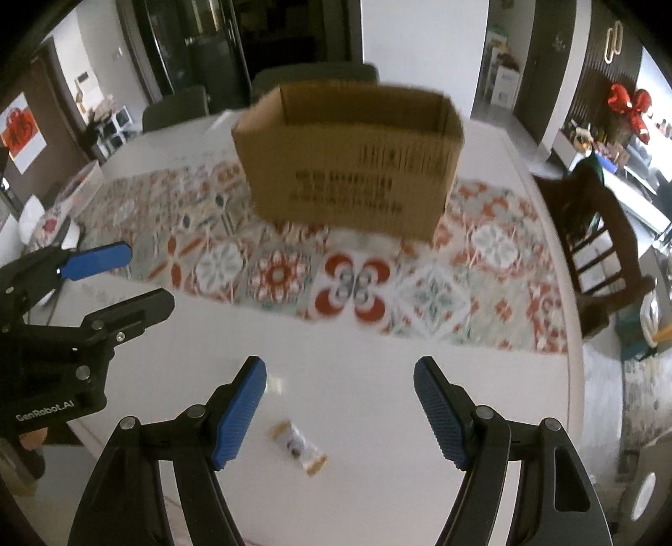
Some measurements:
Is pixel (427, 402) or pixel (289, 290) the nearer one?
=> Pixel (427, 402).
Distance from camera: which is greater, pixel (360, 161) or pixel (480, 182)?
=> Pixel (480, 182).
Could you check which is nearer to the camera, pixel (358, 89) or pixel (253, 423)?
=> Pixel (253, 423).
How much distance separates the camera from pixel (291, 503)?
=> 179 mm.
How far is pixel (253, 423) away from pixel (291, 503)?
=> 90 mm.
